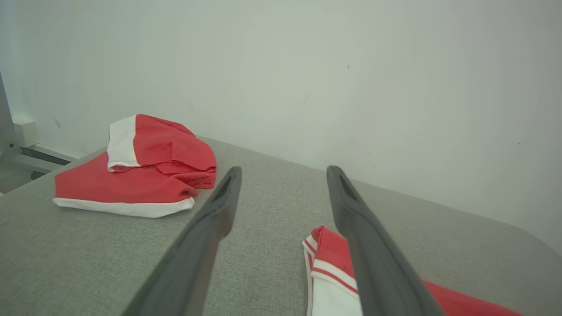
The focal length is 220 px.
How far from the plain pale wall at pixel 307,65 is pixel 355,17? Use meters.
0.159 meters
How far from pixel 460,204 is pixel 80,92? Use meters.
1.263 meters
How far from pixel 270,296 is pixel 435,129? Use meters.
0.644 meters
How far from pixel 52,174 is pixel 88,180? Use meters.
0.115 meters
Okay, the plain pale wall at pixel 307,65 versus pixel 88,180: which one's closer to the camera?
pixel 88,180
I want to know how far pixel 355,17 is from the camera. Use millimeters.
512 millimeters
